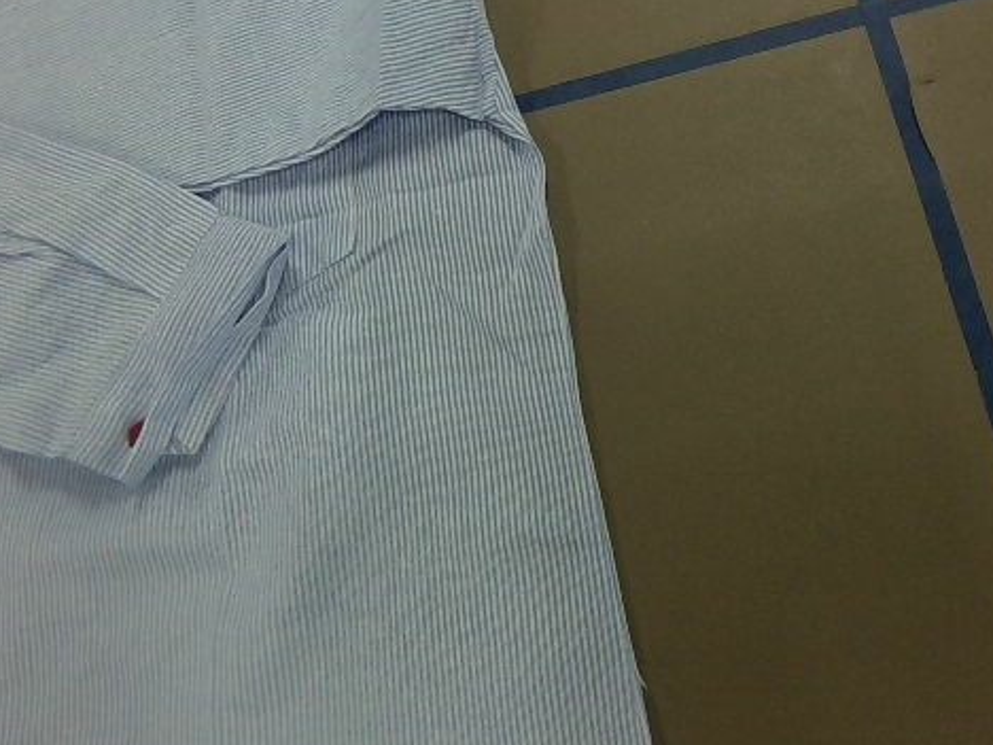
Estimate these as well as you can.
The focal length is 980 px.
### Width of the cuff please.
Just about 41mm.

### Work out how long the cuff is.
It measures roughly 114mm.

